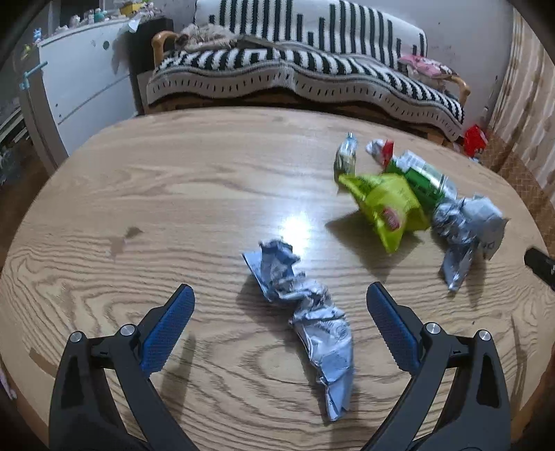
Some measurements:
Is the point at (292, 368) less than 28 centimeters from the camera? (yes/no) Yes.
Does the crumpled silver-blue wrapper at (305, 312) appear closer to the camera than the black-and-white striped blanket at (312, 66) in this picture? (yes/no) Yes.
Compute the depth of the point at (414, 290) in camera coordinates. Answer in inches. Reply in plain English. The point at (414, 290) has a depth from the camera of 6.1 inches.
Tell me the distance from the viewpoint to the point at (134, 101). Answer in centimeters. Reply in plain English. The depth of the point at (134, 101) is 109.2 centimeters.
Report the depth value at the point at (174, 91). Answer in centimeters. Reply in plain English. Seen from the camera, the point at (174, 91) lies at a depth of 73.0 centimeters.
